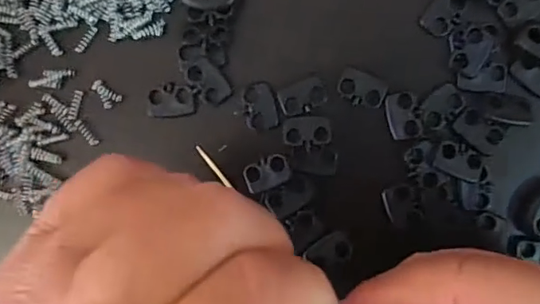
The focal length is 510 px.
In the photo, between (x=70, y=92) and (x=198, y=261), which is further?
(x=70, y=92)

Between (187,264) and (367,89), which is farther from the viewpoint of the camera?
(367,89)

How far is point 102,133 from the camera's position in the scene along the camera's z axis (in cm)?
20.3

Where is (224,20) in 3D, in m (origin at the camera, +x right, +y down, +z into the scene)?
(-0.016, -0.048, 0.188)

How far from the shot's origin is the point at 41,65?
202 mm

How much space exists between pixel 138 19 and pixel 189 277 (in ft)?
0.395

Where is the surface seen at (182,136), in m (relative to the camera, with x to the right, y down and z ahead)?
(-0.032, -0.006, 0.199)

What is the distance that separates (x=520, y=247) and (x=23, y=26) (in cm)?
20.2

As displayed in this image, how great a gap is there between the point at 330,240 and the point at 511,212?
0.067 m

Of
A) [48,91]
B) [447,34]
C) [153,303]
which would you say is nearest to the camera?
[153,303]

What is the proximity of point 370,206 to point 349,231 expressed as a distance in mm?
12

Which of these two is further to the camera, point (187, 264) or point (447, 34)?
point (447, 34)

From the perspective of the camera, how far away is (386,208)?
18.8 centimetres

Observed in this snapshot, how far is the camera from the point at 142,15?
194 millimetres

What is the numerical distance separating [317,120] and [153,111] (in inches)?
2.45

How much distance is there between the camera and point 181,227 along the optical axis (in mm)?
108

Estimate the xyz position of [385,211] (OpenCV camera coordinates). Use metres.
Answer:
(0.043, 0.022, 0.188)

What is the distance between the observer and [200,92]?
0.635 feet

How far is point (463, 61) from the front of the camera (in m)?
0.177

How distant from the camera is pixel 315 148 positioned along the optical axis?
18.7cm

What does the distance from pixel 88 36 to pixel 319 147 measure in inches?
3.81

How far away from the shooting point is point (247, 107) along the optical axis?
0.192 m

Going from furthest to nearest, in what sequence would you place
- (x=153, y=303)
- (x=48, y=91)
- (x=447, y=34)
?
(x=48, y=91), (x=447, y=34), (x=153, y=303)
